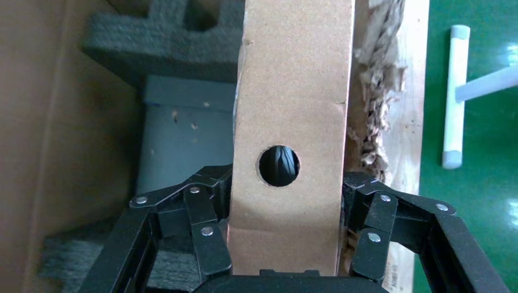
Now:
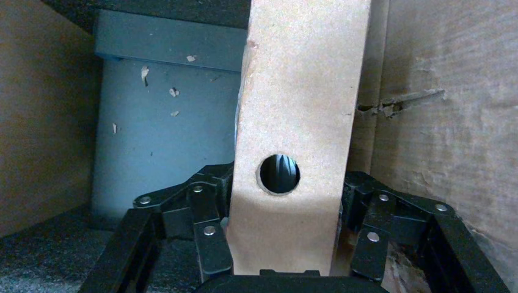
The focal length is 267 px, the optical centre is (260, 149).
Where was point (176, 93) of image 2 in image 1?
[196, 127]
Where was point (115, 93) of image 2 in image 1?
[153, 128]
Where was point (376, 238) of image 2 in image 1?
on the gripper
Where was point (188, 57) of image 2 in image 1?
[205, 103]
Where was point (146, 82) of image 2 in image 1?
[175, 119]
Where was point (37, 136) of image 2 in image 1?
[100, 158]
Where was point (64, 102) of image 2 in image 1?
[117, 135]
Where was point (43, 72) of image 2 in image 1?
[107, 115]
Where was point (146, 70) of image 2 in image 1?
[175, 112]
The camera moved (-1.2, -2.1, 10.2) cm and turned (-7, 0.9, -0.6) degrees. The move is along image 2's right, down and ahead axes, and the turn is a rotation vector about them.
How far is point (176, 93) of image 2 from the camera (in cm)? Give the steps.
Match in image 1: (196, 127)
Lens distortion: small
With the camera's turn undone = (196, 127) rotated by (7, -0.9, 0.6) degrees = (191, 93)
Parallax in x = 191 − 176 = 15 px
Pixels from centre = 191 − 260 = -69 px
Depth = (focal length × move right − pixels from centre × move ahead) / parallax = (267 × (-1.2) − (-69) × 10.2) / 15 = (-320.4 − (-703.8)) / 15 = 383.4 / 15 = 25.6 cm
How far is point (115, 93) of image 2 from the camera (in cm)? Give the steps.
Match in image 1: (153, 128)
Lens distortion: small
With the camera's turn undone = (153, 128) rotated by (7, -0.9, 0.6) degrees = (147, 93)
Parallax in x = 147 − 115 = 32 px
Pixels from centre = 147 − 260 = -113 px
Depth = (focal length × move right − pixels from centre × move ahead) / parallax = (267 × (-1.2) − (-113) × 10.2) / 32 = (-320.4 − (-1152.6)) / 32 = 832.2 / 32 = 26.0 cm
